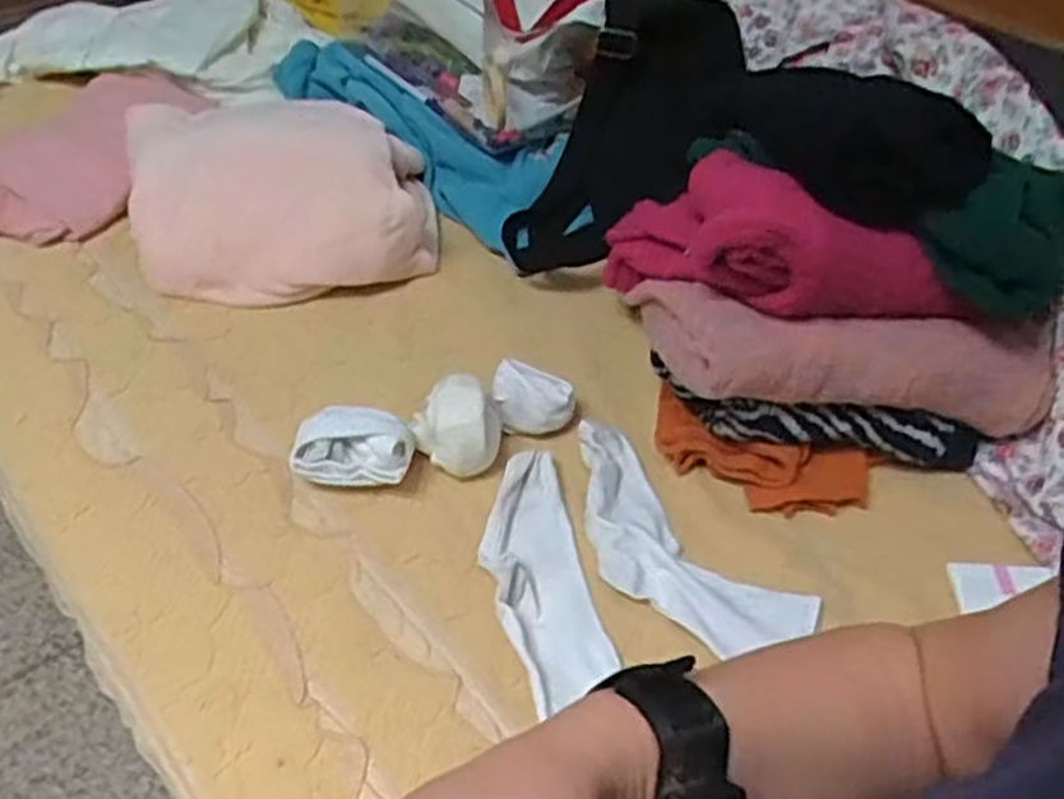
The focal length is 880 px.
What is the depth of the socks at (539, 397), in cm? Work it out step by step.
Opposite edges: (492, 396), (575, 396)
True span ≈ 7.4 cm
Span in the image = 575 - 492 = 83 px
Depth = focal length · true span / span in the image = 880 · 7.4 / 83 = 78.5 cm
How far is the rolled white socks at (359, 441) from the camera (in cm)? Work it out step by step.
Opposite edges: (292, 445), (414, 452)
True span ≈ 10.1 cm
Span in the image = √((414 - 292)² + (452 - 445)²) = 122 px
Depth = focal length · true span / span in the image = 880 · 10.1 / 122 = 72.9 cm
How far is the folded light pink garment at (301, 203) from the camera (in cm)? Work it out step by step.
Opposite edges: (127, 211), (435, 205)
True span ≈ 32.2 cm
Span in the image = √((435 - 127)² + (211 - 205)²) = 308 px
Depth = focal length · true span / span in the image = 880 · 32.2 / 308 = 92.0 cm
